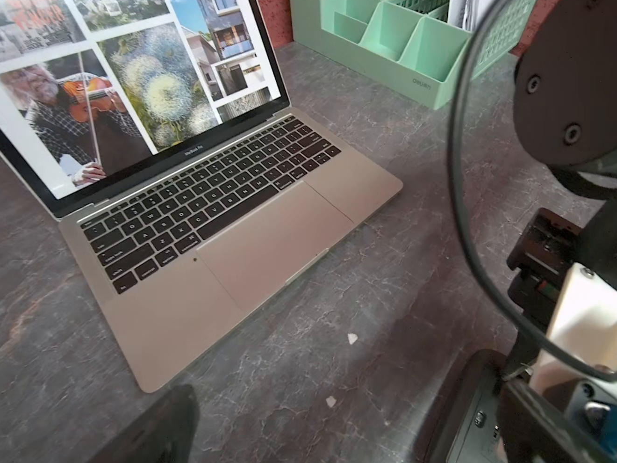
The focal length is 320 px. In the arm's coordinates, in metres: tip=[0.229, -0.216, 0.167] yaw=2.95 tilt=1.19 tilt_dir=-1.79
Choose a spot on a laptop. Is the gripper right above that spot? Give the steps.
Laptop: at (100, 51)
Spot straight below the gripper: (338, 462)
Error right in the image ≈ -0.243 m
Error up in the image ≈ 0.300 m
Image right, in the arm's axes = (cos(yaw), sin(yaw)) = (cos(2.95), sin(2.95)) = (-0.982, 0.190)
Image up, in the arm's axes = (-sin(yaw), cos(yaw)) = (-0.190, -0.982)
Move = error right × image right + error up × image up = -0.243 × (-0.982, 0.190) + 0.300 × (-0.190, -0.982) = (0.182, -0.341) m
New position = tip + move = (0.229, -0.216) + (0.182, -0.341) = (0.411, -0.557) m
Length of the move = √(0.182² + (-0.341)²) = 0.387 m
Lined up (within 0.02 m)? 0.387 ≥ 0.02, so no
